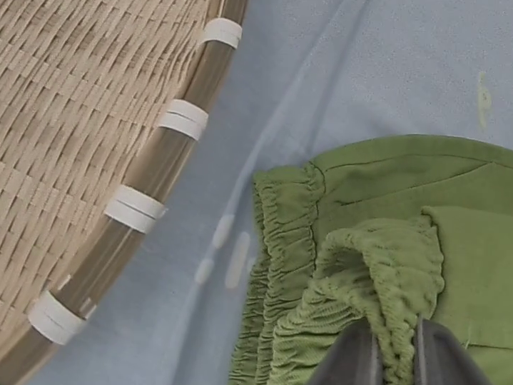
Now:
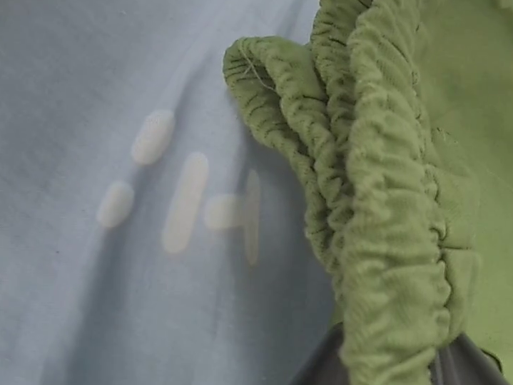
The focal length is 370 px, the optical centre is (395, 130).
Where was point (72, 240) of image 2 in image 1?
[180, 293]
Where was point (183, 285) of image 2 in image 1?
[241, 313]
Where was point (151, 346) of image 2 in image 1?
[222, 346]
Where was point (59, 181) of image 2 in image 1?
[170, 262]
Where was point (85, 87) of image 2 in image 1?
[179, 204]
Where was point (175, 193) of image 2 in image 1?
[237, 261]
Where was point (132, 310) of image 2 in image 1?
[212, 327]
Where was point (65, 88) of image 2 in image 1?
[167, 207]
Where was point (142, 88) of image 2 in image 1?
[214, 199]
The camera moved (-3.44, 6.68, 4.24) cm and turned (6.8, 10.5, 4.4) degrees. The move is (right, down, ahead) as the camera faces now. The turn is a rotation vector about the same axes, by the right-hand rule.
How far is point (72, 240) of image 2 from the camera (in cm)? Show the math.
In image 1: (180, 293)
Lens distortion: too large to triangulate
Depth ≈ 6.6 cm
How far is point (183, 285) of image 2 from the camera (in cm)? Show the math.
In image 1: (241, 313)
Lens distortion: too large to triangulate
Depth ≈ 8.4 cm
